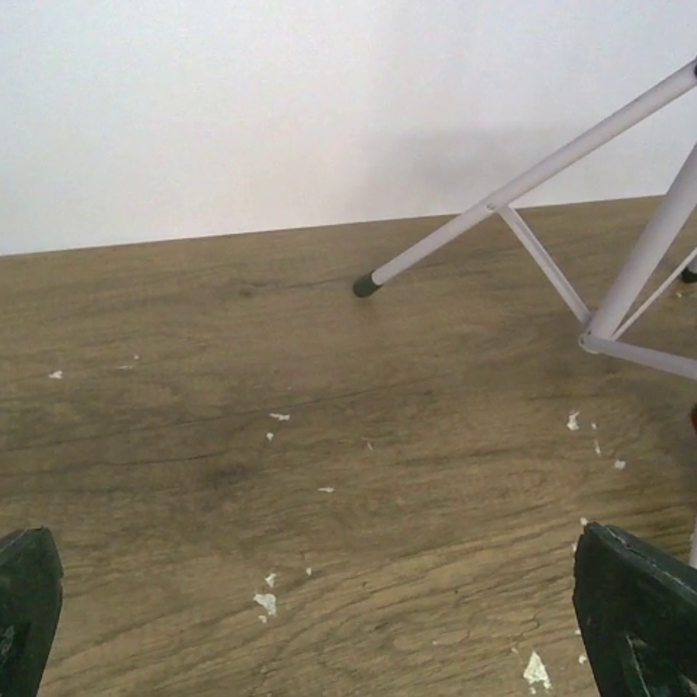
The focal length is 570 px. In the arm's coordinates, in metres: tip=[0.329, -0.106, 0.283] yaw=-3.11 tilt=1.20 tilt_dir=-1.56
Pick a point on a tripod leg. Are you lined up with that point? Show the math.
Tripod leg: at (667, 90)
Going straight down, the gripper lands: below the picture
Error right in the picture ≈ 0.202 m
Error up in the picture ≈ 0.290 m
Picture right, in the arm's axes = (cos(yaw), sin(yaw)) = (cos(-3.11), sin(-3.11)) = (-1.000, -0.032)
Picture up, in the arm's axes = (-sin(yaw), cos(yaw)) = (0.032, -1.000)
Move = error right * picture right + error up * picture up = 0.202 * (-1.000, -0.032) + 0.290 * (0.032, -1.000) = (-0.193, -0.296) m
Target = tip + move = (0.329, -0.106) + (-0.193, -0.296) = (0.136, -0.402) m
Length of the move = sqrt((-0.193)^2 + (-0.296)^2) = 0.353 m
Lined up (within 0.02 m)? 0.353 >= 0.02, so no
